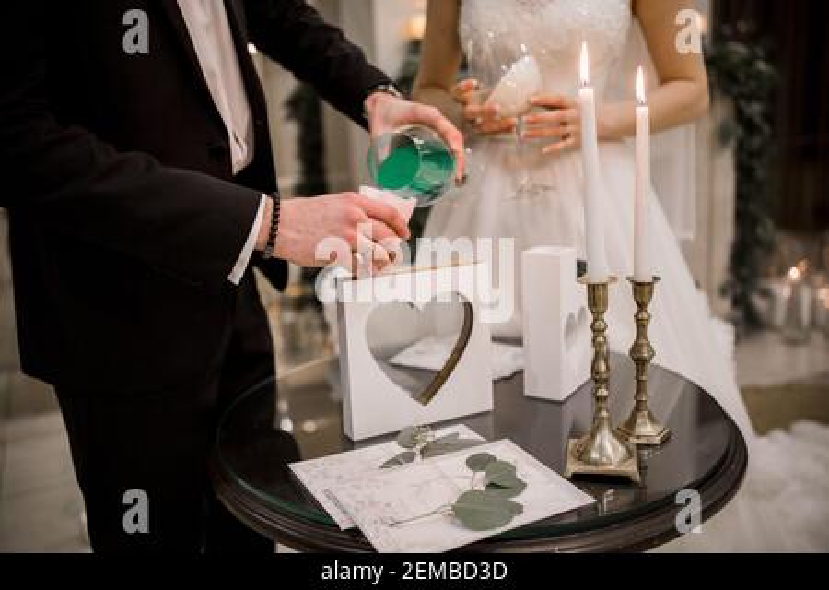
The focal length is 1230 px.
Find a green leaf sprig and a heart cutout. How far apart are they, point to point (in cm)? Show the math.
Green leaf sprig: at (483, 496), depth: about 112.0 cm
Heart cutout: at (420, 343), depth: about 156.3 cm
Offset across the image: about 13.4 cm
Depth offset = 156.3 - 112.0 = 44.3 cm
Distance = sqrt(offset across the image^2 + depth offset^2) = sqrt(13.4^2 + 44.3^2) = 46.3 cm
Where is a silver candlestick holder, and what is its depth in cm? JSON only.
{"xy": [601, 432], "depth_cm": 118.5}
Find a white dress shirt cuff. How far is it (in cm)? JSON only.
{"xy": [247, 246], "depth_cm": 122.1}
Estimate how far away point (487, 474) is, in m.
1.162
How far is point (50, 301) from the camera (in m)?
1.332
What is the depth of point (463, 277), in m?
1.309
